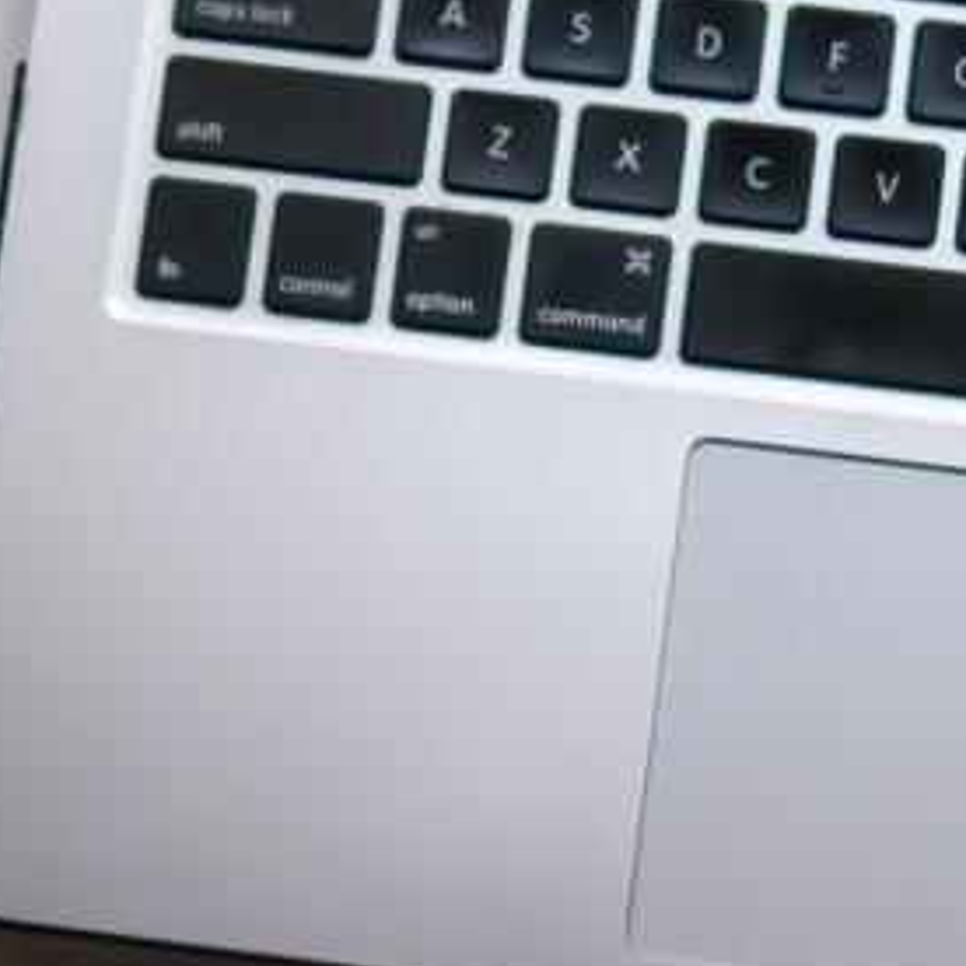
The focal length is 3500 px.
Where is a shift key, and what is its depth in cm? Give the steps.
Location: (295, 120)
Edge pixels: (162, 106), (428, 134)
Apparent span = sqrt((428 - 162)**2 + (134 - 106)**2) = 267 px
True span ~ 3.9 cm
Depth = focal length * true span / apparent span = 3500 * 3.9 / 267 = 51.1 cm
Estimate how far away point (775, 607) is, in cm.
51.8
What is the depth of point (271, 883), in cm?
51.6
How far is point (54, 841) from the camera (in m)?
0.517
